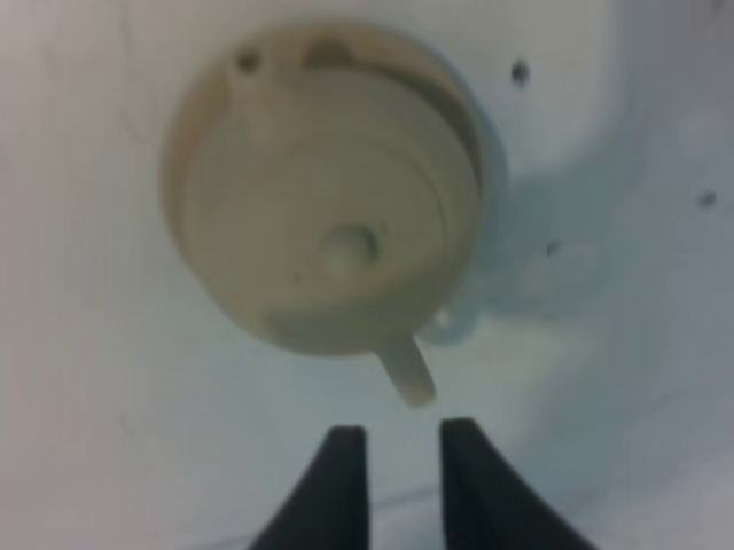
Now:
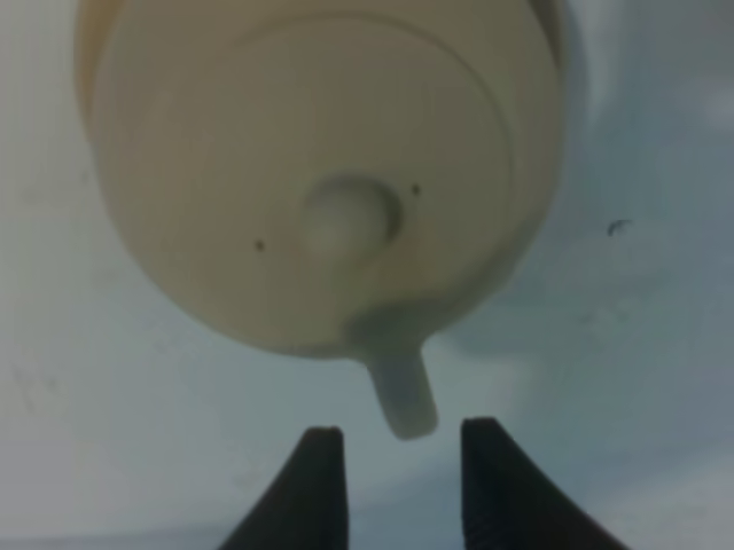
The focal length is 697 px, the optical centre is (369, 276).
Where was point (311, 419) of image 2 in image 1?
[341, 419]
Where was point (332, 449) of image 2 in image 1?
on the gripper
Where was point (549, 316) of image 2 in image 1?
[516, 311]
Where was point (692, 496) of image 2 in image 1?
[672, 454]
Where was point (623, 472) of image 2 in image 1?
[607, 438]
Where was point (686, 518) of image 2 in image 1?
[673, 475]
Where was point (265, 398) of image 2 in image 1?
[308, 406]
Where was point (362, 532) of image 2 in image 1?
[402, 518]
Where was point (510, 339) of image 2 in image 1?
[489, 334]
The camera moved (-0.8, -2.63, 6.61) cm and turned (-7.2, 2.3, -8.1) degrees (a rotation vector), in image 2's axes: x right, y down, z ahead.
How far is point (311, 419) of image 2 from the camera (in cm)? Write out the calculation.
In image 1: (341, 419)
Lens distortion: small
Without the rotation = (341, 419) rotated by (7.2, -2.3, 8.1) degrees = (300, 323)
Parallax in y = 323 − 419 = -96 px
Pixels from centre = 323 − 276 = 47 px
Depth = (focal length × move down − pixels from centre × move ahead) ÷ parallax = (697 × (-2.63) − 47 × 6.61) ÷ (-96) = (-1833.11 − 310.67) ÷ (-96) = -2143.78 ÷ (-96) = 22.3 cm
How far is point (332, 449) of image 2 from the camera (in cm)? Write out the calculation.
In image 1: it moves with the camera, so can't triangulate
Estimated depth ≈ 10.5 cm
